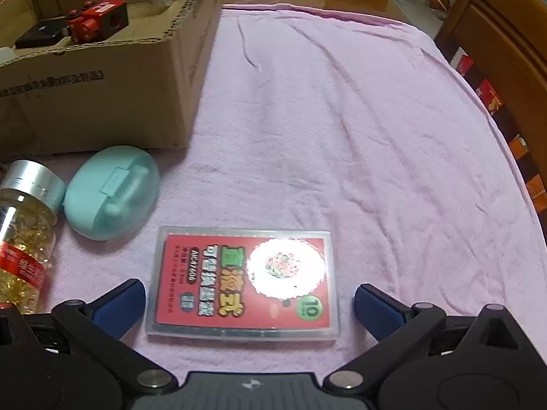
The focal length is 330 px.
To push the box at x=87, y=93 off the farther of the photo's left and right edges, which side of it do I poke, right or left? Left.
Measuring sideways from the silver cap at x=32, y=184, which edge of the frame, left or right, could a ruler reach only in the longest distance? Right.
